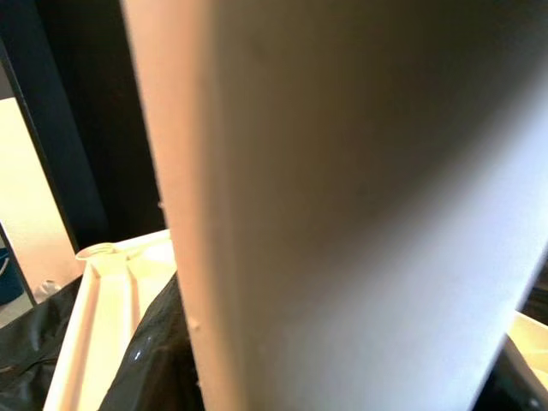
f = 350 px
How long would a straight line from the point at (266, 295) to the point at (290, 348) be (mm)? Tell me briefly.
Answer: Roughly 11 millimetres in a straight line.
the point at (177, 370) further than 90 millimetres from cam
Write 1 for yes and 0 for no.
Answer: 0
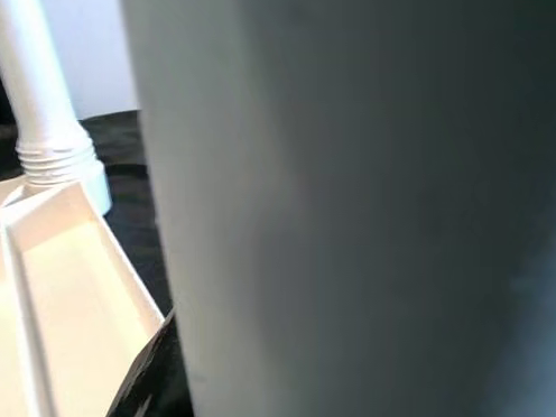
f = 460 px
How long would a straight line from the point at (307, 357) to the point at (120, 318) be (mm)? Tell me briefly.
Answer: Roughly 193 millimetres in a straight line.
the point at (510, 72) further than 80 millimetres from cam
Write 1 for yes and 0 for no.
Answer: 0
